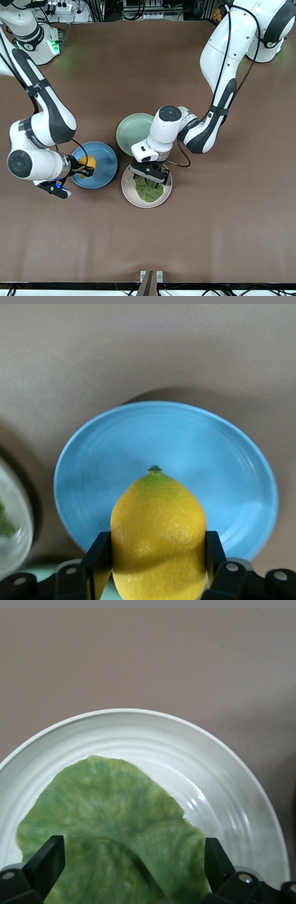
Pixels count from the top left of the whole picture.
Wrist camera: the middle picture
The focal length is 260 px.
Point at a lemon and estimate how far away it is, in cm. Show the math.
Location: (158, 536)
Opposite edges: (111, 536), (204, 536)
Apparent size = 204 - 111 = 93 px
Physical size: about 5.3 cm
Distance = focal length * physical size / apparent size = 260 * 5.3 / 93 = 14.8 cm
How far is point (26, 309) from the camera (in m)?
0.20
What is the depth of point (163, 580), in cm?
13.8
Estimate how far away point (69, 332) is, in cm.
20.6
